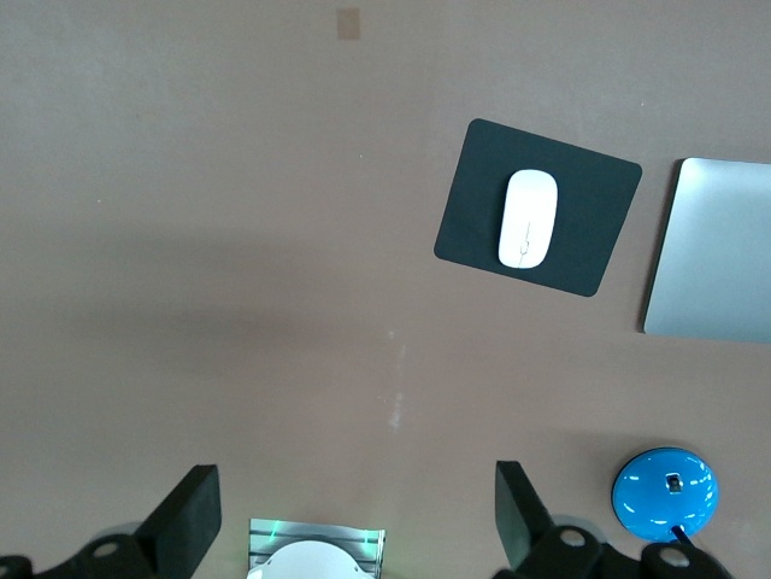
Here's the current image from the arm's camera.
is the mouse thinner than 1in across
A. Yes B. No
B

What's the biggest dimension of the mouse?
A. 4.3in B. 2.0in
A

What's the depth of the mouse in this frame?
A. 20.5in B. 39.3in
A

